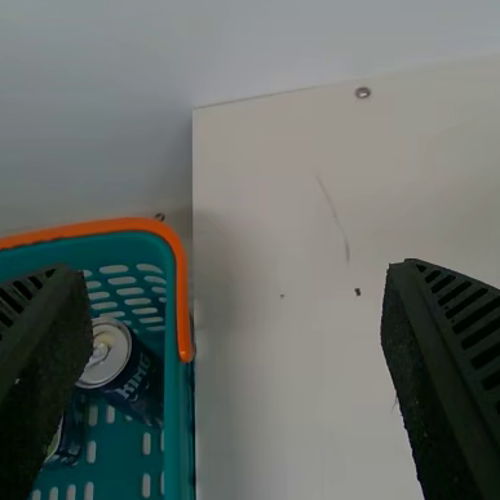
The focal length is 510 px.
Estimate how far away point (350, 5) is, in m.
0.429
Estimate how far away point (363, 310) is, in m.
0.377
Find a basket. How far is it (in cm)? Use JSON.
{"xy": [128, 495], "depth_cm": 46.9}
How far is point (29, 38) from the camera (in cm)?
43.1
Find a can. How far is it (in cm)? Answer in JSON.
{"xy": [124, 370], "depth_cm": 36.9}
